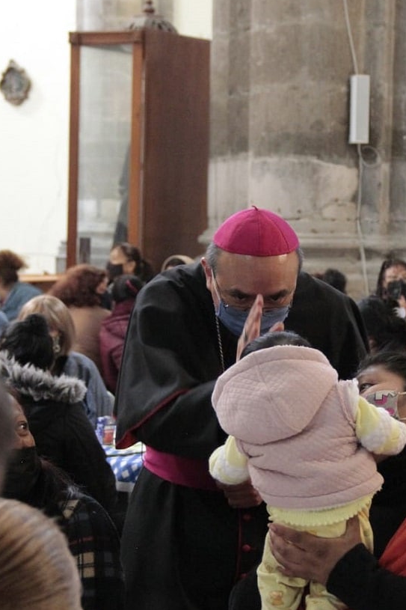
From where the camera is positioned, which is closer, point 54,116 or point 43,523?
point 43,523

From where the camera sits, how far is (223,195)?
9.09 m

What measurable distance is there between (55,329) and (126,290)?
1.43 m

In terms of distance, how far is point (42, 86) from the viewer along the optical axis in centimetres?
1673

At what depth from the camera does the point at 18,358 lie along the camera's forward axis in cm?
460

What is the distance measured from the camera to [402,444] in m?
2.69

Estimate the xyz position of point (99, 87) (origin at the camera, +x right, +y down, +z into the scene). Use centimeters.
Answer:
(-91, -189, 1106)

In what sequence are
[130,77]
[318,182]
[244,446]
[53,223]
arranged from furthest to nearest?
1. [53,223]
2. [130,77]
3. [318,182]
4. [244,446]

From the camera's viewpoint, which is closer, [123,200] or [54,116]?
[123,200]

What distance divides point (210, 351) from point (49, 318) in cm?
250

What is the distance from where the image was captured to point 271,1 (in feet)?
27.8

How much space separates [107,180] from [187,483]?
7974mm

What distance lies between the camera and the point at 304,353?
8.83 feet

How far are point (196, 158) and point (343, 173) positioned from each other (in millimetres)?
2999

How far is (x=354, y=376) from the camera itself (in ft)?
10.7

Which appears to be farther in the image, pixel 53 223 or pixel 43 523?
pixel 53 223

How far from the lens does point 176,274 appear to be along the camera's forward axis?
136 inches

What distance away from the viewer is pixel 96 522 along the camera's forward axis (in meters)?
3.11

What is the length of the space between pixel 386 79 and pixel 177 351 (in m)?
5.82

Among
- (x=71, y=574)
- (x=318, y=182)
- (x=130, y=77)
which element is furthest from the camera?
(x=130, y=77)

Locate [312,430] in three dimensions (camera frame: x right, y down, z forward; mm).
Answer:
(230, 263, 2639)

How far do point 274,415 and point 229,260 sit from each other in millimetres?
730

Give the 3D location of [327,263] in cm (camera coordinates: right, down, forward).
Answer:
(83, -28, 848)
